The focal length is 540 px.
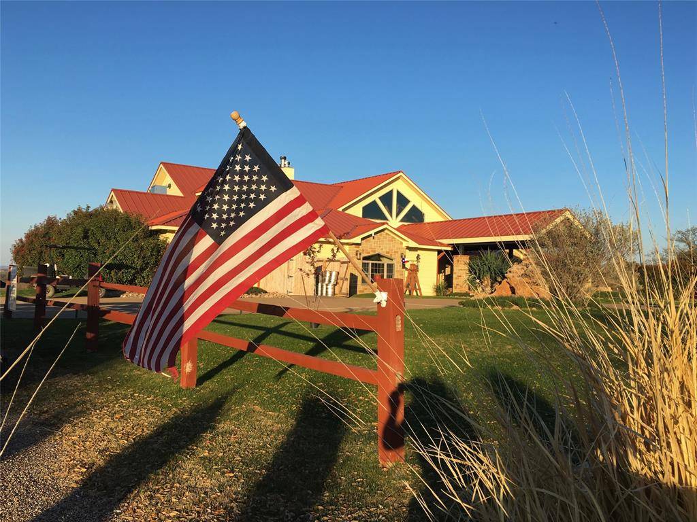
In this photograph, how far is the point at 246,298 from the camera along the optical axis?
19.7 meters

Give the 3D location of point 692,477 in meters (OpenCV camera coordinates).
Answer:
(1.05, 0.66, 1.63)

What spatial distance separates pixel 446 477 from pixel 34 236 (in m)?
28.9

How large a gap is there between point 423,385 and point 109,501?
349 centimetres

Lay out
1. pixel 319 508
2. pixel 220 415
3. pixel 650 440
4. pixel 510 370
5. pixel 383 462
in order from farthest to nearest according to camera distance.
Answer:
pixel 510 370, pixel 220 415, pixel 383 462, pixel 319 508, pixel 650 440

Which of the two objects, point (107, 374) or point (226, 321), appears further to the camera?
point (226, 321)

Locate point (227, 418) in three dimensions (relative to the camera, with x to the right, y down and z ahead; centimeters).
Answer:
(-114, 148, 504)

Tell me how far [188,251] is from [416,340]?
6142 mm

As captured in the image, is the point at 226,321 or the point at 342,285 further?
the point at 342,285

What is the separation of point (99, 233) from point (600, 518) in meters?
22.1

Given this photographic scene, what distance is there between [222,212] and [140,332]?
1289mm

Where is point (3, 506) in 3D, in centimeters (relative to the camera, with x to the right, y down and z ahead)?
(-208, 148, 324)

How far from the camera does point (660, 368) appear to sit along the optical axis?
1847 millimetres

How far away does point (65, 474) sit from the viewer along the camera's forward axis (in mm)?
3809

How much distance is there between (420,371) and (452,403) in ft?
5.42

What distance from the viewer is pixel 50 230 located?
2620 centimetres

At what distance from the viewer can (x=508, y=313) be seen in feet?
44.2

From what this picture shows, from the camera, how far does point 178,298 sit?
3.73m

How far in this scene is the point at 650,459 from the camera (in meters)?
1.73

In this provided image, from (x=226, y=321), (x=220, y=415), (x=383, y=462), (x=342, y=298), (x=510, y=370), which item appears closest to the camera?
(x=383, y=462)

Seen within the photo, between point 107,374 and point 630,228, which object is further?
point 107,374

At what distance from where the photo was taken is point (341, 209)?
1172 inches

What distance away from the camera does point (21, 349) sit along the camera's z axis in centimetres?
821
